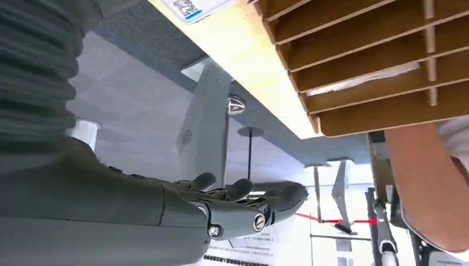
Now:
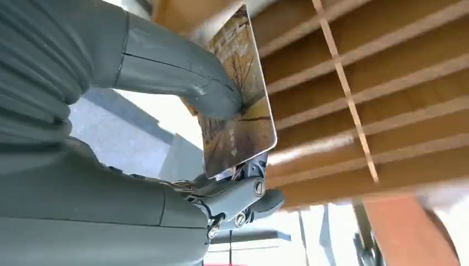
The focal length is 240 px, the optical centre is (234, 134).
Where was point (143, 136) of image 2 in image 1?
[167, 83]
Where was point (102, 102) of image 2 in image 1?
[126, 46]
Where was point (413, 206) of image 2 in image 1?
[442, 153]
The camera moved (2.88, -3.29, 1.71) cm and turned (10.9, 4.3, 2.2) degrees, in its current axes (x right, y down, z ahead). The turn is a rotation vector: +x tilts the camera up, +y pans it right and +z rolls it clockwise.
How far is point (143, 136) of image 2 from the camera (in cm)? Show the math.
Match in image 1: (167, 83)
Lens distortion: small
Without the rotation = (167, 83) rotated by (-10.9, -4.3, -2.2) degrees = (148, 132)
Disparity in x = 148 - 143 = 5 px, too small to triangulate
Depth ≈ 185.6 cm
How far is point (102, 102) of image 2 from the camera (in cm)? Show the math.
Match in image 1: (126, 46)
Lens distortion: small
Without the rotation = (126, 46) rotated by (-10.9, -4.3, -2.2) degrees = (107, 97)
Disparity in x = 107 - 102 = 5 px, too small to triangulate
Depth ≈ 150.9 cm
